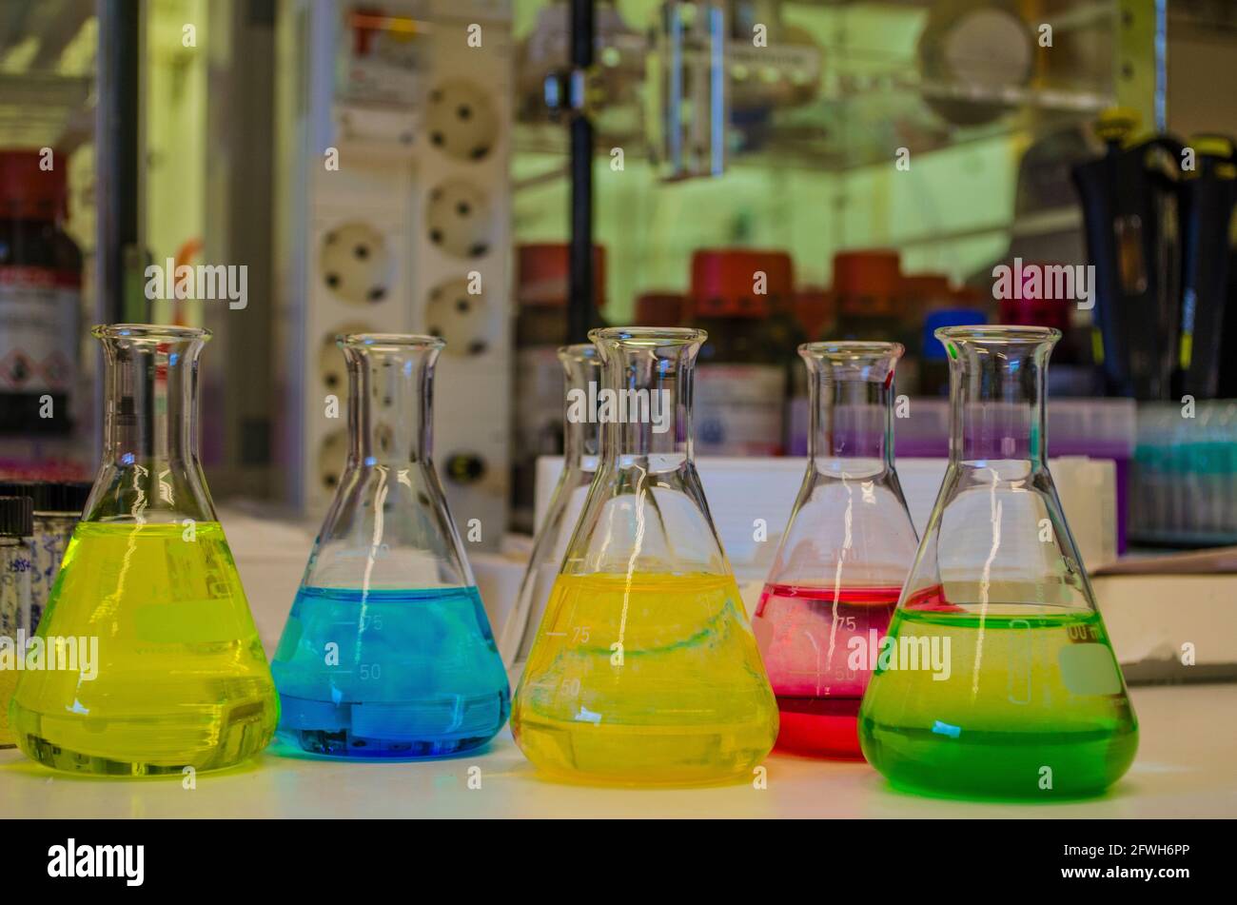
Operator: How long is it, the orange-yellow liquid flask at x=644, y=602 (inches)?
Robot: 4.2 in
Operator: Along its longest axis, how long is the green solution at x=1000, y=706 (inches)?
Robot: 2.4 in
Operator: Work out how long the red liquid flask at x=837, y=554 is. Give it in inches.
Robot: 4.1 in
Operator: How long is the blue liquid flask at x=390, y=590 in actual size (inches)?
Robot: 4.1 in
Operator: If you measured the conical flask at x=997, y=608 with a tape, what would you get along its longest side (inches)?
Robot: 4.2 in
